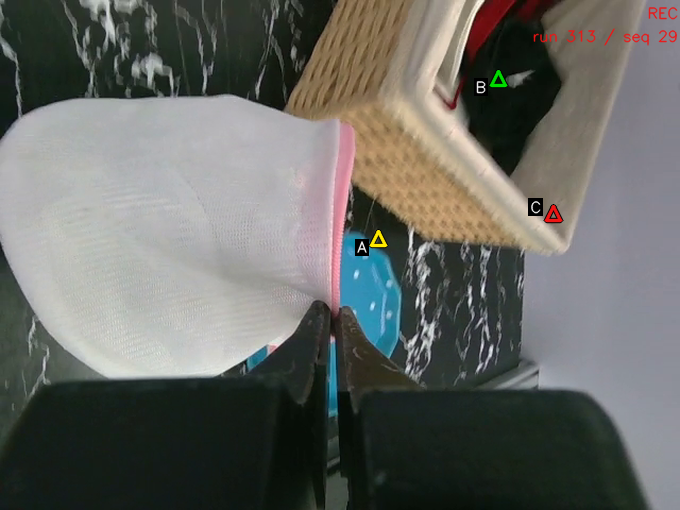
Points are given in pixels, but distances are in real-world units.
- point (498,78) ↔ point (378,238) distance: 219 mm
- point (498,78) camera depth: 448 mm
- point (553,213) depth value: 414 mm
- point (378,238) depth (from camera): 491 mm
